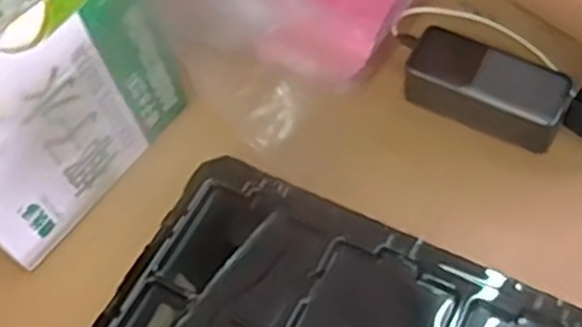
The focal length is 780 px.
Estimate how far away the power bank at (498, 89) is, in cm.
65.3
